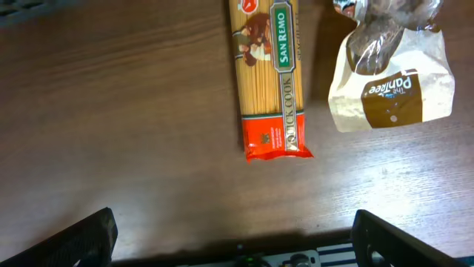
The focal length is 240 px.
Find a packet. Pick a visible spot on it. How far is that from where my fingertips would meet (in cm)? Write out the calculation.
Where the fingertips would meet: pixel (234, 221), depth ≈ 9.5 cm
Packet: pixel (392, 90), depth ≈ 29.2 cm
Ahead = object depth − fingertip depth = 29.2 − 9.5 = 19.7 cm
Right of the fingertips ≈ 19.4 cm
Down from the fingertips ≈ -8.7 cm
Straight-line distance = √(ahead² + right² + down²) = √(19.7² + 19.4² + (-8.7)²) = 29.0 cm
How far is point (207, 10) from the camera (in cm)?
32.1
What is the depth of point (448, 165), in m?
0.323
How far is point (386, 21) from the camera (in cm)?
26.4
